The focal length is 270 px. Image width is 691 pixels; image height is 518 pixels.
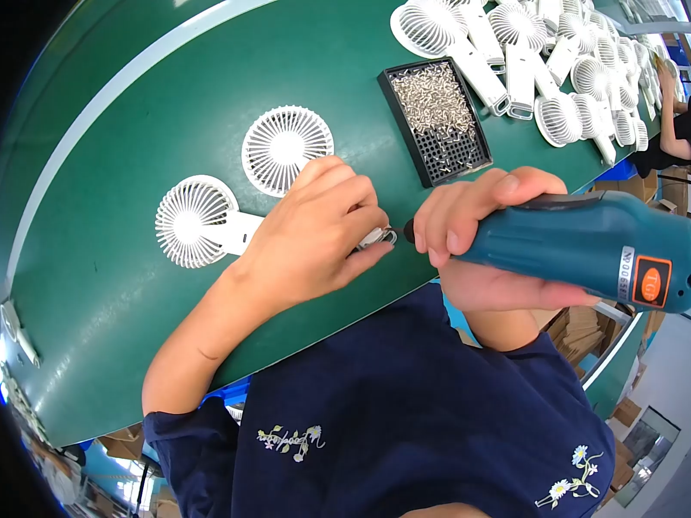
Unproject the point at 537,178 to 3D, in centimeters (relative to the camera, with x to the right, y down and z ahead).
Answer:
(8.5, -3.8, 9.3)

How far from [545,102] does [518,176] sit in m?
0.310

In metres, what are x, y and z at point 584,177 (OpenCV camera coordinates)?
(0.402, -0.147, 0.296)

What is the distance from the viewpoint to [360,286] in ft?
0.997

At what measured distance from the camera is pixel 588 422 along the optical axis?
0.450 feet

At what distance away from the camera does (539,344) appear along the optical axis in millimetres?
254

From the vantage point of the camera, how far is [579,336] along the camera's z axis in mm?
719

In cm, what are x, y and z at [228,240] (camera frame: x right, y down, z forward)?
(-10.9, -1.7, 22.8)

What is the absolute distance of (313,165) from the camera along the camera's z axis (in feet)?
0.673

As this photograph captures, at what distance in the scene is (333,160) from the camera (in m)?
0.209

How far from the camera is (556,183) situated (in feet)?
0.310

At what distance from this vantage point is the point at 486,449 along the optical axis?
156 mm

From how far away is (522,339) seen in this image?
0.873 ft

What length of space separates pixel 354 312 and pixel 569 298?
0.794ft
